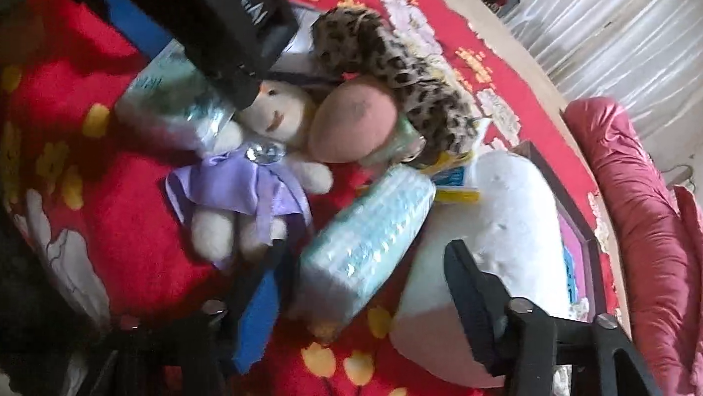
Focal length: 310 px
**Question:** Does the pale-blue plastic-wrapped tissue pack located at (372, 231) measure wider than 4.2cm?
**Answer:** No.

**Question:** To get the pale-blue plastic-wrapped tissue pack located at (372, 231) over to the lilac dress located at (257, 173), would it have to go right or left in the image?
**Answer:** left

